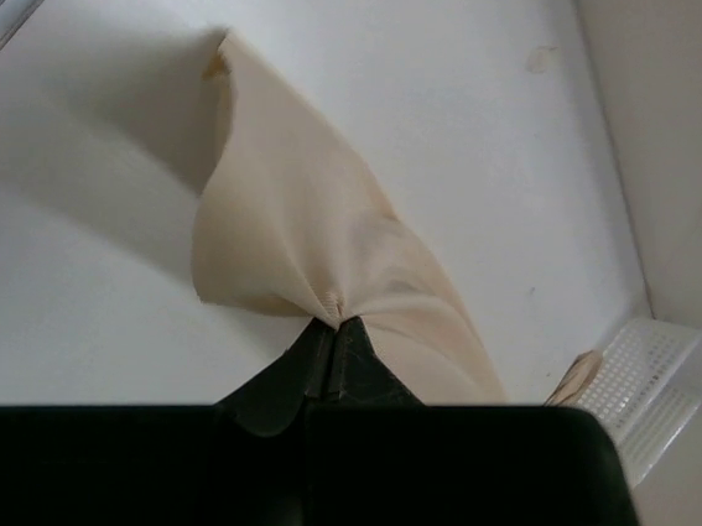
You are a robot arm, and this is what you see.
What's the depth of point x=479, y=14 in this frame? In this image, the depth of point x=479, y=14 is roughly 34.9 centimeters.
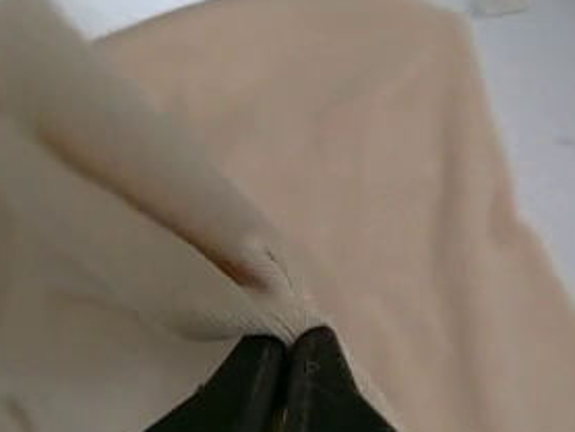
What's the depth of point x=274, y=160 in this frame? In this image, the depth of point x=274, y=160 is roughly 28.5 centimeters.
